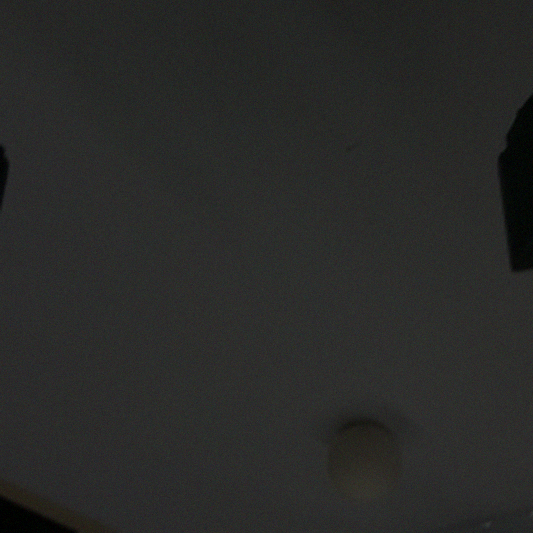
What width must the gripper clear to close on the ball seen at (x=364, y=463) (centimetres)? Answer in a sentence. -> In reality, the ball seen at (x=364, y=463) is 3.9 centimetres wide.
